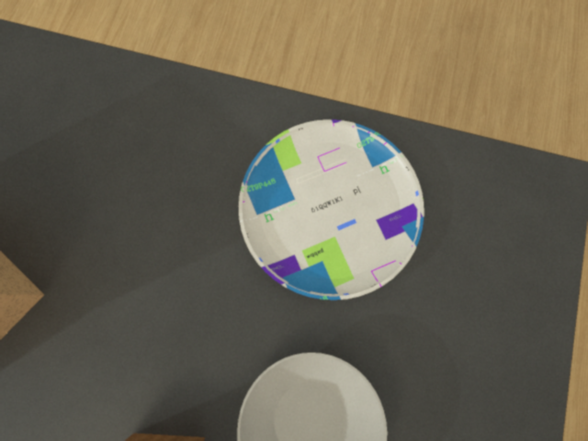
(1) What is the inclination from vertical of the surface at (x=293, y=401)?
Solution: 90 degrees
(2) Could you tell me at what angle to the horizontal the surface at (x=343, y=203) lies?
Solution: 0 degrees
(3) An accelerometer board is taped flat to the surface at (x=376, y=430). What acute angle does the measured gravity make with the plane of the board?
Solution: 40 degrees
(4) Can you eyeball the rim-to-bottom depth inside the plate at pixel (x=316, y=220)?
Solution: 0.9cm
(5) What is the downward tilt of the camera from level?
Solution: 78 degrees
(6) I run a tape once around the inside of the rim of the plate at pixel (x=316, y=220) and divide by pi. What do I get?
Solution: 13.1cm
